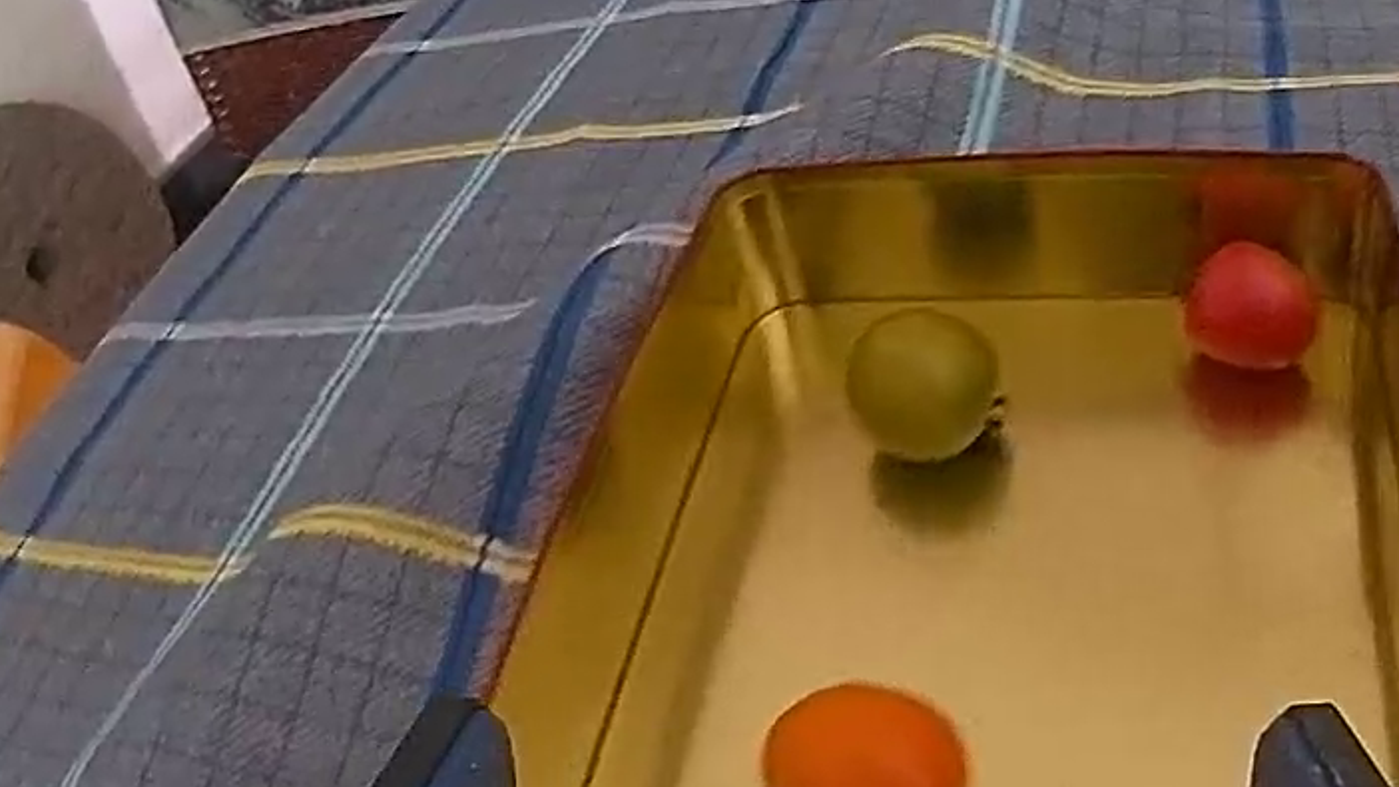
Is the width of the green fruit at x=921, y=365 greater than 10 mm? yes
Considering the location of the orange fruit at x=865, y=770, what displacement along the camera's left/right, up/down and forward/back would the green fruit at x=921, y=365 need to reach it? left by 12 mm, down by 73 mm, back by 75 mm
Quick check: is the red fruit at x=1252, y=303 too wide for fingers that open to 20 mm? yes
